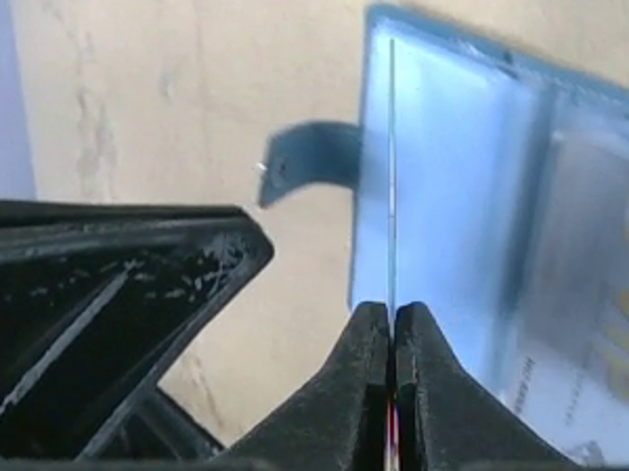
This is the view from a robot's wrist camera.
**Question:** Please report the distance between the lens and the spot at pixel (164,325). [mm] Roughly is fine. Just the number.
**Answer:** 209

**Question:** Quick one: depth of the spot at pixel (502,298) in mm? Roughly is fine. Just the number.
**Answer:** 199

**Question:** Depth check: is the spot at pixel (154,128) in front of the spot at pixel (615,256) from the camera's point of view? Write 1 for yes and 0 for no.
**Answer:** 0

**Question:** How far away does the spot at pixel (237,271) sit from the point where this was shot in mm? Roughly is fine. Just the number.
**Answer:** 212

